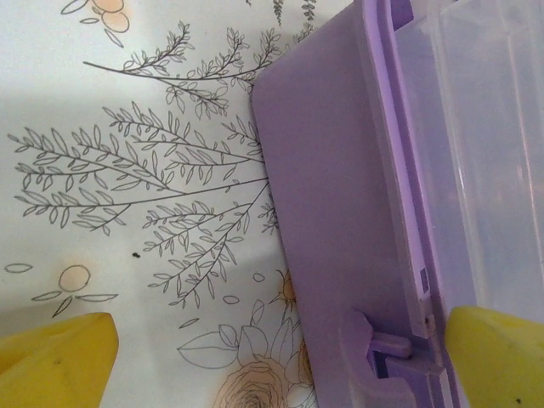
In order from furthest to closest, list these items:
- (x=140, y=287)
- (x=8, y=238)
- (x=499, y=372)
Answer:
(x=140, y=287), (x=8, y=238), (x=499, y=372)

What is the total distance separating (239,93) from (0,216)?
95mm

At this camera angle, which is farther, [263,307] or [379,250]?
[263,307]

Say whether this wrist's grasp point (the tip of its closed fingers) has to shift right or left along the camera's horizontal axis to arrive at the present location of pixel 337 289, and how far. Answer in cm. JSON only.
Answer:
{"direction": "right", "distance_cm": 2.2}

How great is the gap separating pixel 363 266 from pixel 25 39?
12.7 cm

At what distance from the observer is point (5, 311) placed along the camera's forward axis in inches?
3.60

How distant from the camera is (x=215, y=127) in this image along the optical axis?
5.34 inches

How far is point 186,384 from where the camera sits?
0.397 ft

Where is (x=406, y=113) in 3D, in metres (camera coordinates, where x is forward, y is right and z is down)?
(0.094, 0.037, -0.026)

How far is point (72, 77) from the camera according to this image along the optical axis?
10.5cm

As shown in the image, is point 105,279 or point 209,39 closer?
point 105,279

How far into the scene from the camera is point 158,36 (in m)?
0.123

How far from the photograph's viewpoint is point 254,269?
0.142m

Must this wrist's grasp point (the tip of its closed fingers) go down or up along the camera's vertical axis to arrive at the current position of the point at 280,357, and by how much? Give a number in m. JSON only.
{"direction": "down", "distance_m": 0.034}

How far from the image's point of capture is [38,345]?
0.238 feet

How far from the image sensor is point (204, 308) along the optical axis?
12.7 centimetres

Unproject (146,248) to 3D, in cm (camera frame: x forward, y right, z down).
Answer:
(11.6, -4.5, 1.5)

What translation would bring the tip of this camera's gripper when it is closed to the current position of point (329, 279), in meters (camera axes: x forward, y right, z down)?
(0.035, 0.019, -0.005)

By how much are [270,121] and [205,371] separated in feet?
0.334

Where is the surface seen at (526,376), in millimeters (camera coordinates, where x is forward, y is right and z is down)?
(65, 50, 34)

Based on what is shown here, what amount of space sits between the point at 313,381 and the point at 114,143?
0.448ft

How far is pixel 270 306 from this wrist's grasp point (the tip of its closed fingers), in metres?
0.054

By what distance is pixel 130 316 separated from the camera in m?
0.111

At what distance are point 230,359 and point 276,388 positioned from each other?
29 mm

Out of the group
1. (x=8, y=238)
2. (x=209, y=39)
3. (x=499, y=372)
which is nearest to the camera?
(x=499, y=372)

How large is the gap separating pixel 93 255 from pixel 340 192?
8.4 centimetres
